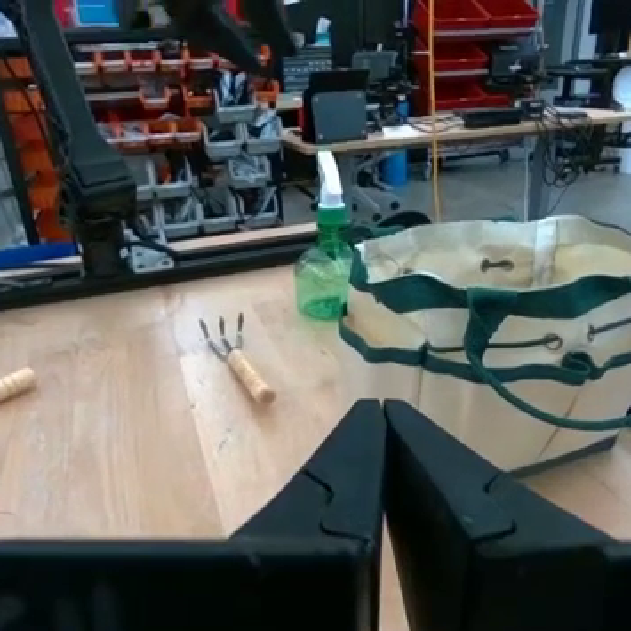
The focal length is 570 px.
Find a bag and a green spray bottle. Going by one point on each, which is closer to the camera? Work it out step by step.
Bag: pixel (505, 329), depth ~ 28.9 cm
Green spray bottle: pixel (324, 263), depth ~ 59.6 cm
Compare the depths: 28.9 < 59.6
Closer: bag
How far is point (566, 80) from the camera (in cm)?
435.9
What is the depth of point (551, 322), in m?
0.286
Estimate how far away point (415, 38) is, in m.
4.136
